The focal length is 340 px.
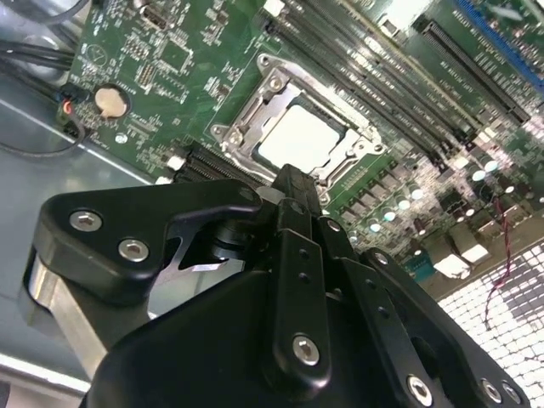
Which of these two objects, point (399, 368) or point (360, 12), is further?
point (360, 12)

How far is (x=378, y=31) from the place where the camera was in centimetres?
18.8

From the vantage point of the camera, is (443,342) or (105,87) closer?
(443,342)

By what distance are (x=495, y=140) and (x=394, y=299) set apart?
179 millimetres

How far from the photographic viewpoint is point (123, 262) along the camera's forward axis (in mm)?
67

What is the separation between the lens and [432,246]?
0.885 ft

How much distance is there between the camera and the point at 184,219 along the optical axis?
9.0cm

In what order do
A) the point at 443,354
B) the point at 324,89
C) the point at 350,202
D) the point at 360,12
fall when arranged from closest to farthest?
1. the point at 443,354
2. the point at 360,12
3. the point at 324,89
4. the point at 350,202

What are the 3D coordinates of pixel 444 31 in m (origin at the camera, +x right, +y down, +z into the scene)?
(0.094, -0.092, 0.179)

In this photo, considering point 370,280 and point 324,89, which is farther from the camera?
point 324,89

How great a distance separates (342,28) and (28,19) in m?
0.197

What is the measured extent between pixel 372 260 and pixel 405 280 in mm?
12

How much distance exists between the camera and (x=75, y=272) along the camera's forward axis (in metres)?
0.067

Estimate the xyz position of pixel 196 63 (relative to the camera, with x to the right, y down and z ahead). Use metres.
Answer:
(-0.046, -0.086, 0.206)

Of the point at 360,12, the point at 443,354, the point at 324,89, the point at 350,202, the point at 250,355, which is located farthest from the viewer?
the point at 350,202

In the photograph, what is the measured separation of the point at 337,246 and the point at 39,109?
236 mm

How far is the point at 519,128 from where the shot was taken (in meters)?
0.217

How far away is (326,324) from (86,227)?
55 mm

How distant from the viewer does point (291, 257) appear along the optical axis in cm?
8.8

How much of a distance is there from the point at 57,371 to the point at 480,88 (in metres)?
0.260

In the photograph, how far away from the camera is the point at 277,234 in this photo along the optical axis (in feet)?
0.331

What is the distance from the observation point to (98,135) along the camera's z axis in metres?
0.241

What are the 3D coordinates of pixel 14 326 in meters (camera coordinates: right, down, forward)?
(-0.109, 0.053, 0.141)
